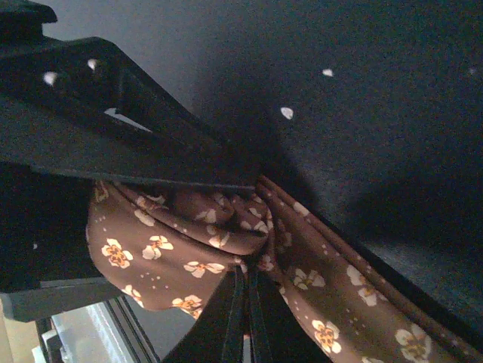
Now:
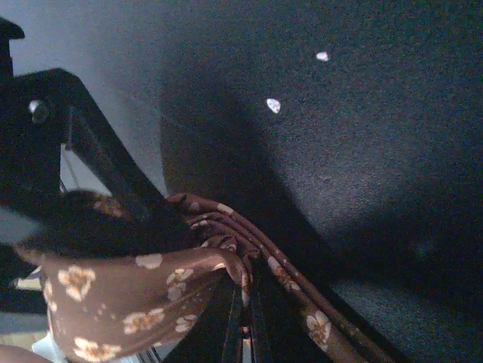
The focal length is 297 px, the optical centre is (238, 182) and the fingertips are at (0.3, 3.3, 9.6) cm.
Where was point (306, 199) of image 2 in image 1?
[317, 186]
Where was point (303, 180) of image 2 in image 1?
[313, 173]
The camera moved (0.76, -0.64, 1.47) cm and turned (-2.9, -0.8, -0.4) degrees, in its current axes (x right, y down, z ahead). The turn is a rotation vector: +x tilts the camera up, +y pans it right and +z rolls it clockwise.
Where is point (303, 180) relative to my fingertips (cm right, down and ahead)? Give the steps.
In image 1: (313, 173)
Lens distortion: small
With the camera's turn undone = (313, 173) rotated by (2.9, 0.8, 0.4) degrees = (318, 158)
Parallax in y = 158 - 180 = -22 px
Pixels from centre = 158 - 182 = -24 px
Depth = (focal length × move down - pixels from centre × move ahead) / parallax = (297 × (-0.64) - (-24) × 1.47) / (-22) = (-190.08 - (-35.28)) / (-22) = -154.8 / (-22) = 7.0 cm
Right of the camera = (x - centre x) × depth / focal length = (303 - 238) × 7.0 / 297 = 1.5 cm
Down from the camera = (y - centre y) × depth / focal length = (180 - 182) × 7.0 / 297 = 0.0 cm
From the fingertips = (right, down, depth) - fingertips = (1.5, 0.0, 7.0) - (0.3, 3.3, 9.6) = (1.2, -3.3, -2.6) cm
Would closing now pinch that exact spot? no
